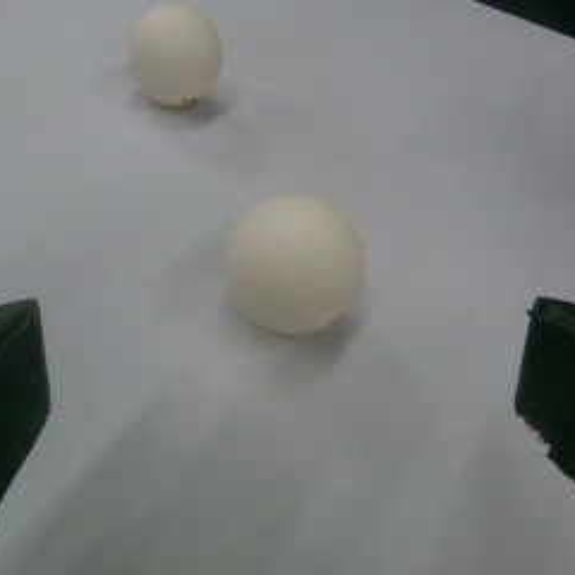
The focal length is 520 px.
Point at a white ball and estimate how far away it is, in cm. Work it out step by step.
Pixel: (176, 41)
Edge pixels: (130, 55), (221, 55)
Apparent size = 221 − 130 = 91 px
Real size ≈ 3.7 cm
Depth = focal length × real size / apparent size = 520 × 3.7 / 91 = 21.1 cm
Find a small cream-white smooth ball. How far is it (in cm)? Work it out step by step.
Pixel: (295, 252)
Edge pixels: (226, 263), (362, 263)
Apparent size = 362 − 226 = 136 px
Real size ≈ 3.7 cm
Depth = focal length × real size / apparent size = 520 × 3.7 / 136 = 14.1 cm
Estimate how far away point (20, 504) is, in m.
0.12
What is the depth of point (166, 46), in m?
0.21
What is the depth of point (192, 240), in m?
0.18
